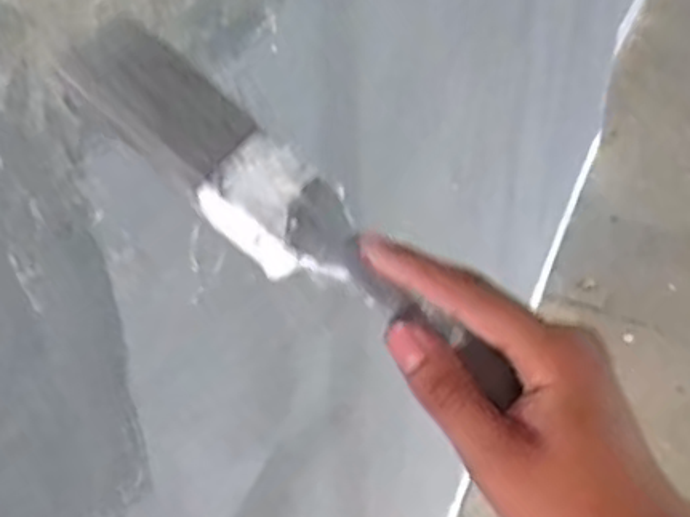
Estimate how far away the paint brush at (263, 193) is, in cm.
34.1
